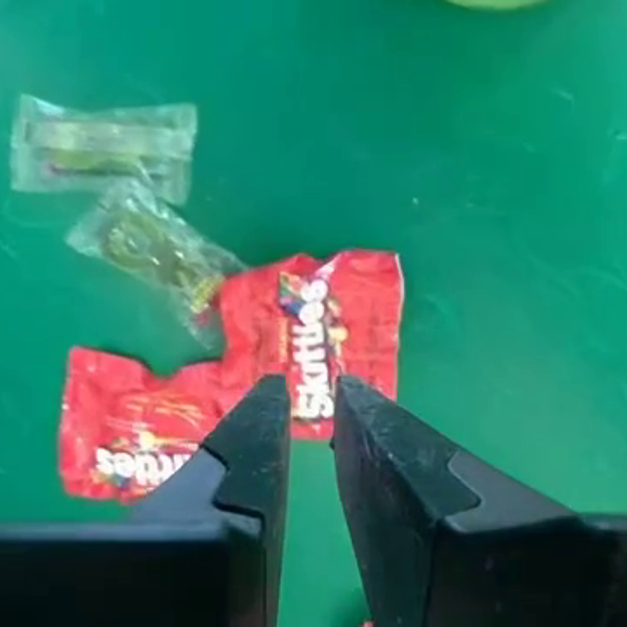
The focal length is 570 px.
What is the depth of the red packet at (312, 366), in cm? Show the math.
Physical span ≈ 7.6 cm
Edges: (310, 259), (315, 438)
Span in the image = √((315 − 310)² + (438 − 259)²) = 179 px
Depth = focal length × physical span ÷ span in the image = 570 × 7.6 ÷ 179 = 24.2 cm
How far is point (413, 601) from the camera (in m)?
0.066
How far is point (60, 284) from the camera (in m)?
0.247
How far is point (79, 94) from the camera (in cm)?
23.6
